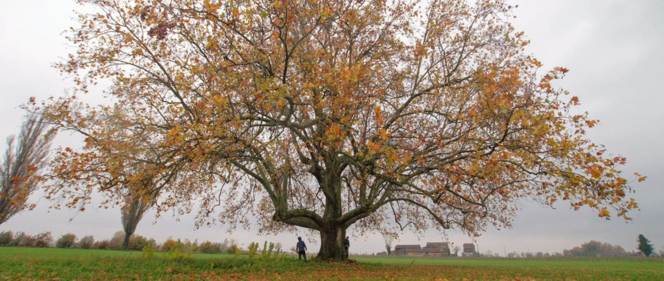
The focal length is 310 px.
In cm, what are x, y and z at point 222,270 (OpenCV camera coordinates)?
(-381, 454, 1079)

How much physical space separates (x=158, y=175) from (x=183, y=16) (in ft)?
15.9

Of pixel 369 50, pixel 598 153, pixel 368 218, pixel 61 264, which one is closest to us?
pixel 598 153

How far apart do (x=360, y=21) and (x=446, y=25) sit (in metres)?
4.30

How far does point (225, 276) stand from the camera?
960 centimetres

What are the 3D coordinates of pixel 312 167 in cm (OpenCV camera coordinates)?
(-96, 132, 1501)

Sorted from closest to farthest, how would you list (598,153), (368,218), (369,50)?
1. (598,153)
2. (369,50)
3. (368,218)

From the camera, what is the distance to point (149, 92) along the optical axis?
38.3 feet

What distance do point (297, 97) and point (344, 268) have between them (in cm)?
738

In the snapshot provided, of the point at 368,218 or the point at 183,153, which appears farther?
the point at 368,218

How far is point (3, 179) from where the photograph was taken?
24.7 m

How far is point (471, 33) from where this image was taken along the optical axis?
1391cm

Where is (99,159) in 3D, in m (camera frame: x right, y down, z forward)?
(-6.94, 0.57, 9.23)

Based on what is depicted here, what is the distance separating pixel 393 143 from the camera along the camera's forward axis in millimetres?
11992

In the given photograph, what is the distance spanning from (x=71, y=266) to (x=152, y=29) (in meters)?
7.82

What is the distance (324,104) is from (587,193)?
23.4ft

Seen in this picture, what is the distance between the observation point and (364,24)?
11.8 meters

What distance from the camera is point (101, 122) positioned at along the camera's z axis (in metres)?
11.3

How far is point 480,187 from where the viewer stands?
11719 mm

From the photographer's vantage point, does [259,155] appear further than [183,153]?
Yes

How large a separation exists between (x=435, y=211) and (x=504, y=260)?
103ft

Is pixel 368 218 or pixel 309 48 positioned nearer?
pixel 309 48

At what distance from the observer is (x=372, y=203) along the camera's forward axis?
12.8m
